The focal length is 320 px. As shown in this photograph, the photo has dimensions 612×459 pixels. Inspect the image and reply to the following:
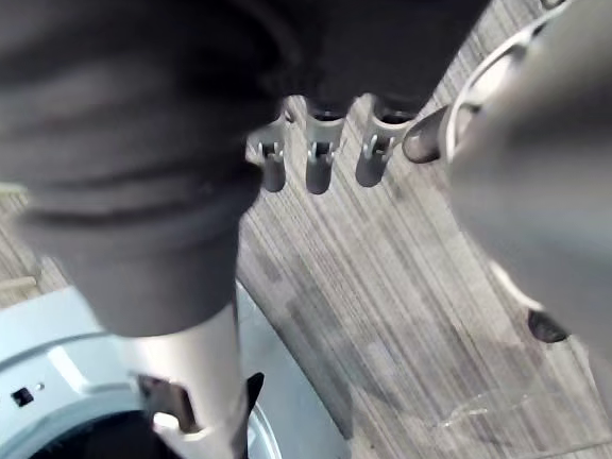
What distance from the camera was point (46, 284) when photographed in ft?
2.970

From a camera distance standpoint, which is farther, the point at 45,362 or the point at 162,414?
the point at 45,362

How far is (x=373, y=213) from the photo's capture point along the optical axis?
595 millimetres

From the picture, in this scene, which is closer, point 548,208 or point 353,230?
point 548,208

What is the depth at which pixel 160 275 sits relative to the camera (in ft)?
0.176

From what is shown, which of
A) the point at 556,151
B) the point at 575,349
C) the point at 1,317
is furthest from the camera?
the point at 575,349

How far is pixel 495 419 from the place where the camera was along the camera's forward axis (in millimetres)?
605

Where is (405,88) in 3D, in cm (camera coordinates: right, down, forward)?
(2.6, -3.6, 8.3)

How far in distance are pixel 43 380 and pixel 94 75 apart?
41.6 cm

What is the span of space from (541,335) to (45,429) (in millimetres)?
706

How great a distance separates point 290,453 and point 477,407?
14.58 inches

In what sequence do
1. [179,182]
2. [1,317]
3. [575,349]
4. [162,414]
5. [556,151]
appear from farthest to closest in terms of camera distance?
[575,349], [1,317], [556,151], [162,414], [179,182]

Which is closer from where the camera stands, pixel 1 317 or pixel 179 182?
pixel 179 182

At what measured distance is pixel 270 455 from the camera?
49.2cm

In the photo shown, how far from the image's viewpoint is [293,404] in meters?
0.602

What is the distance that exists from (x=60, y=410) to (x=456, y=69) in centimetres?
69.2

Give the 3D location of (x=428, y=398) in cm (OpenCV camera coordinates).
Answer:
(24.8, 34.3, 63.6)

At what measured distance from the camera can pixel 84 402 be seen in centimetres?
34.3

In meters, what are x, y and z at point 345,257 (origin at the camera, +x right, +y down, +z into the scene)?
(0.078, 0.056, 0.627)

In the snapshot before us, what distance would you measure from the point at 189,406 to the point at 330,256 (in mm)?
569

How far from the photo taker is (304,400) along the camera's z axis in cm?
63.4

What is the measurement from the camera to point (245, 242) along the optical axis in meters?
0.682

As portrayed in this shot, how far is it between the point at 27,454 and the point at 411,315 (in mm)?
569
